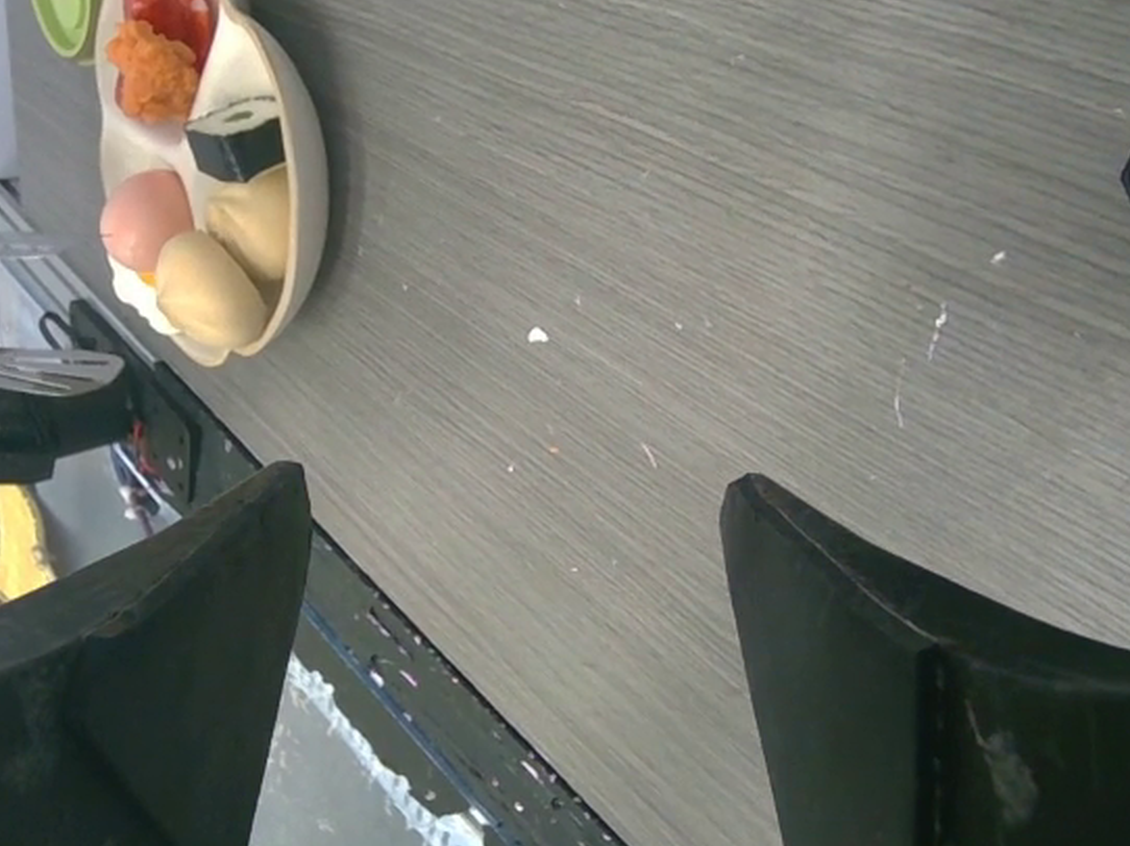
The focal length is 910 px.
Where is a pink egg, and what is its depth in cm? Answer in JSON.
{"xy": [146, 215], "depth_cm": 45.3}
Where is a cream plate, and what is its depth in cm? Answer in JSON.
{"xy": [251, 69], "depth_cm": 40.3}
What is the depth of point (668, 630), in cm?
34.1
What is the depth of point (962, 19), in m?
0.221
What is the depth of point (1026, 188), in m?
0.219
